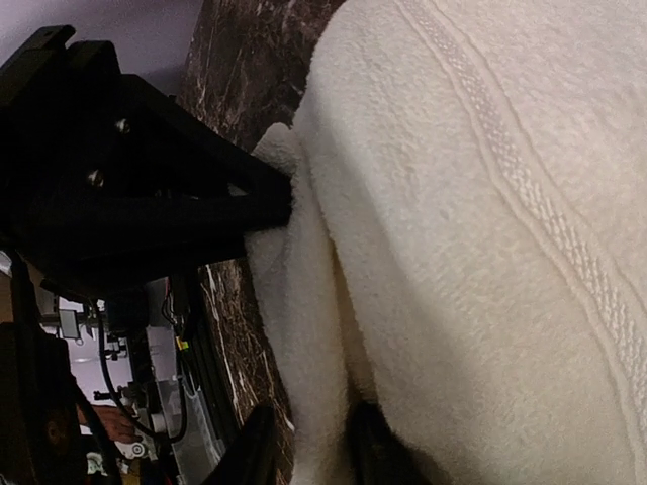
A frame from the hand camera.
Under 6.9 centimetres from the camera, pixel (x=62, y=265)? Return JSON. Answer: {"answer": false}
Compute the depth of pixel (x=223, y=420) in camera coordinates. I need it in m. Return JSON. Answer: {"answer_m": 0.234}
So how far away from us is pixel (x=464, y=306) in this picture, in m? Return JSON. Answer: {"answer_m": 0.063}
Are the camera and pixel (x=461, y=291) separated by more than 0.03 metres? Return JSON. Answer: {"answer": true}
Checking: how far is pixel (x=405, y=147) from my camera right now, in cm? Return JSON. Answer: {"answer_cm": 7.6}
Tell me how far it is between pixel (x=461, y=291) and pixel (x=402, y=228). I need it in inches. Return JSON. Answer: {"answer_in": 0.8}
